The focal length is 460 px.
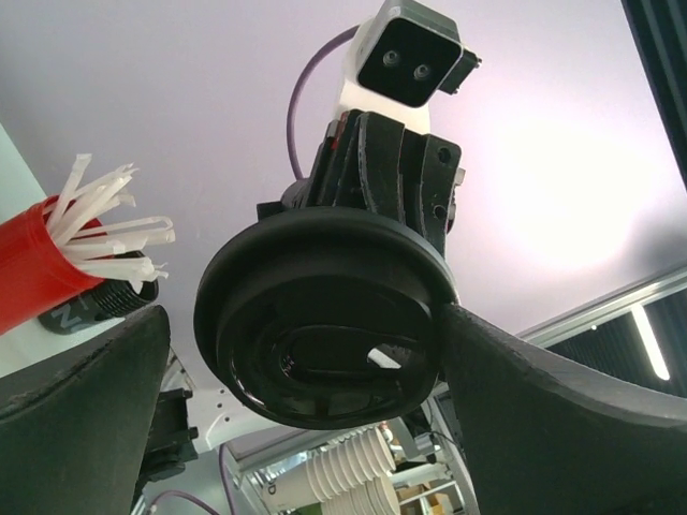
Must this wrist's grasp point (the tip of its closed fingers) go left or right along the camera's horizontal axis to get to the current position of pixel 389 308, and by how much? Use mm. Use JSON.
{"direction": "right", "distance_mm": 26}

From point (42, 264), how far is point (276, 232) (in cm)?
41.9

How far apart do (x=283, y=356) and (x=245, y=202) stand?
67.6 centimetres

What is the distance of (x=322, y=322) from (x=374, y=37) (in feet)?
0.526

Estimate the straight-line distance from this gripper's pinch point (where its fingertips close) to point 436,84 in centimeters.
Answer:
15.6

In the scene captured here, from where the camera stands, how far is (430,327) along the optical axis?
0.452ft

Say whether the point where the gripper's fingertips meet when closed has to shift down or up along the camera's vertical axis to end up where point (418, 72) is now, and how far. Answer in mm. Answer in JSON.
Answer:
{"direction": "up", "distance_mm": 113}

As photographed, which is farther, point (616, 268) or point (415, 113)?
point (616, 268)

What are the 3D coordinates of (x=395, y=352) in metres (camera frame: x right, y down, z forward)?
(0.017, 0.031, 0.150)

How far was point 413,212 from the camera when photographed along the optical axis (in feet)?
0.700

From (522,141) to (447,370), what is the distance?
761 millimetres

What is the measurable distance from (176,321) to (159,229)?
1.173 ft

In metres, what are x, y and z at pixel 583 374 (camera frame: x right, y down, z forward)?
(0.046, 0.023, 0.092)

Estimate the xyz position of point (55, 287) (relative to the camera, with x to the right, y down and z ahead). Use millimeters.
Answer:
(-297, 31, 452)

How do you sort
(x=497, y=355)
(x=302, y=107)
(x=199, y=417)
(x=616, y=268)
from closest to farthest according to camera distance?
(x=497, y=355), (x=199, y=417), (x=302, y=107), (x=616, y=268)

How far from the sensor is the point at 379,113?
0.246 meters

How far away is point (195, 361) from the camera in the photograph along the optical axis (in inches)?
33.66

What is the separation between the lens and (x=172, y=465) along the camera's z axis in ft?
1.608

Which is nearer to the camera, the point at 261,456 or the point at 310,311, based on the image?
the point at 310,311

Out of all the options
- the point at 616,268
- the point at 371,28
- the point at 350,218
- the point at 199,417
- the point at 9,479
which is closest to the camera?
the point at 9,479

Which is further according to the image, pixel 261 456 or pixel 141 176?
pixel 261 456

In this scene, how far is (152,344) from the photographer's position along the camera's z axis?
5.07 inches

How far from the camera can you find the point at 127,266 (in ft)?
1.547

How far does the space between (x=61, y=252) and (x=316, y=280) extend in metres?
0.450

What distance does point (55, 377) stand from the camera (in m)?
0.083

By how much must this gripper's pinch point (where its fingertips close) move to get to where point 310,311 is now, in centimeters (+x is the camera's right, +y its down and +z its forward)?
(0.4, -0.3, -1.8)

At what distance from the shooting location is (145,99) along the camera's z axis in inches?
29.15
